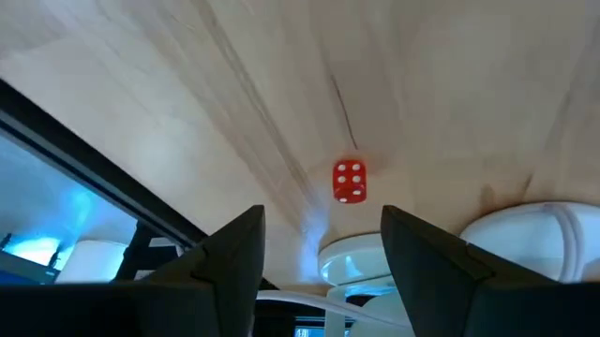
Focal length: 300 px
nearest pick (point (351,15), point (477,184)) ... point (351,15)
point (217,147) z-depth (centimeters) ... 13.8
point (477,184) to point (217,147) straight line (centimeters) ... 12.3
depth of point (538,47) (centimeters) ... 8.6
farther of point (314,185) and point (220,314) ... point (314,185)
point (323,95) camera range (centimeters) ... 10.8
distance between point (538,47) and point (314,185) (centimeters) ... 10.3
